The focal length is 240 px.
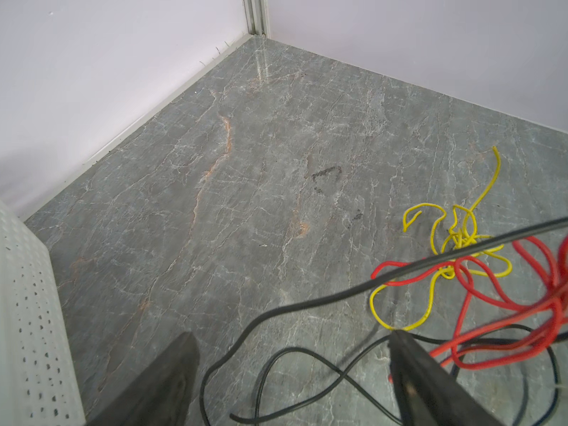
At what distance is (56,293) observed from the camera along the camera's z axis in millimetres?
246

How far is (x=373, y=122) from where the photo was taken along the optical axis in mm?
350

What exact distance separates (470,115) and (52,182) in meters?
0.61

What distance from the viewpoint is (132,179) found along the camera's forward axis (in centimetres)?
32.6

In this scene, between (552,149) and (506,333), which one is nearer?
(506,333)

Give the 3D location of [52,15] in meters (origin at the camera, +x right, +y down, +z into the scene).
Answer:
(-0.271, -0.216, 0.282)

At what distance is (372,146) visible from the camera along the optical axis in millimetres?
328

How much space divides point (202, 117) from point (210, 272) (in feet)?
0.79

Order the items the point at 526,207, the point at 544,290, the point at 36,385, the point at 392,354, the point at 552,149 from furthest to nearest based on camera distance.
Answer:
the point at 552,149
the point at 526,207
the point at 544,290
the point at 36,385
the point at 392,354

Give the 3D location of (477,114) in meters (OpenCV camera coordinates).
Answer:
(0.287, -0.136, 0.345)

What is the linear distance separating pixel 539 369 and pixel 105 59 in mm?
590

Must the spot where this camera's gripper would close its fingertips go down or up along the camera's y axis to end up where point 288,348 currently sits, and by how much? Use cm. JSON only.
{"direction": "down", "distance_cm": 6.6}

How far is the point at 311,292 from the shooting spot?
242 millimetres

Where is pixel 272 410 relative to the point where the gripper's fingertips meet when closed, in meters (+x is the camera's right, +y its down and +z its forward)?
(-0.011, 0.103, 0.105)

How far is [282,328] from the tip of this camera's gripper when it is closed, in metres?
0.14

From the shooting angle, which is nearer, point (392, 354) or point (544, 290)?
point (392, 354)

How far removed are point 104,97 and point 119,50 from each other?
0.07 meters

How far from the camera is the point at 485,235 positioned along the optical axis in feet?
0.83

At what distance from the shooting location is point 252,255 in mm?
265

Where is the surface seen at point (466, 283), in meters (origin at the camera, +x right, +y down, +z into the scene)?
(0.175, 0.063, 0.226)

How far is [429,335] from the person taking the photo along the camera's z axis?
0.711 feet

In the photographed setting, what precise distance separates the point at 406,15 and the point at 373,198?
31.0 cm

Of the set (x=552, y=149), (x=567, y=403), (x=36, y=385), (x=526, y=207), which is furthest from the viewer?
(x=552, y=149)

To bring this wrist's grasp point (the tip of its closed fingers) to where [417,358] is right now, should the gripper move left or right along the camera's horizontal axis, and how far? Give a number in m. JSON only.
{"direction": "right", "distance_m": 0.040}

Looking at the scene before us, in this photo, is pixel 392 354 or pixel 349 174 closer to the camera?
pixel 392 354

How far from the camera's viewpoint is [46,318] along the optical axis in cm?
20.9

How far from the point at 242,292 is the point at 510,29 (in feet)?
1.59
